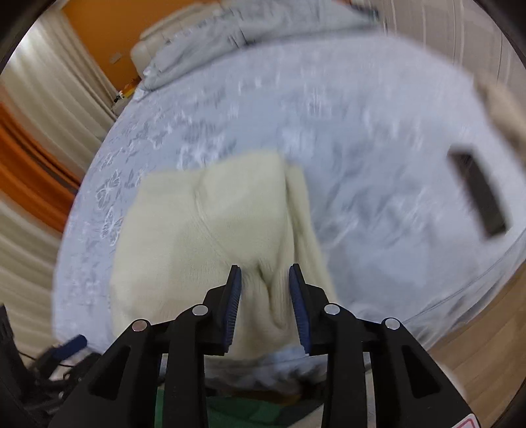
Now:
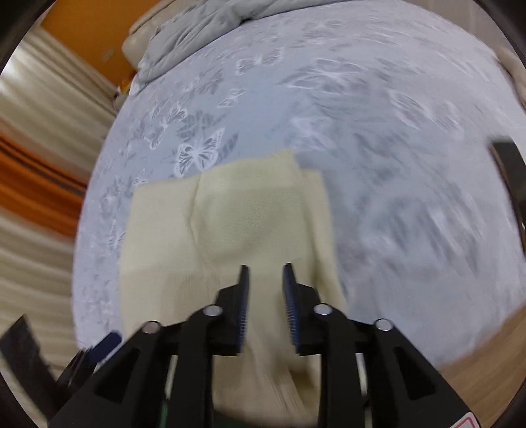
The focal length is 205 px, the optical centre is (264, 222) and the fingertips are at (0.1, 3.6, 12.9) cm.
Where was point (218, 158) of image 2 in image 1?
[218, 158]
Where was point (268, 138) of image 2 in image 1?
[261, 145]
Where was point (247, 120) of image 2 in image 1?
[245, 130]
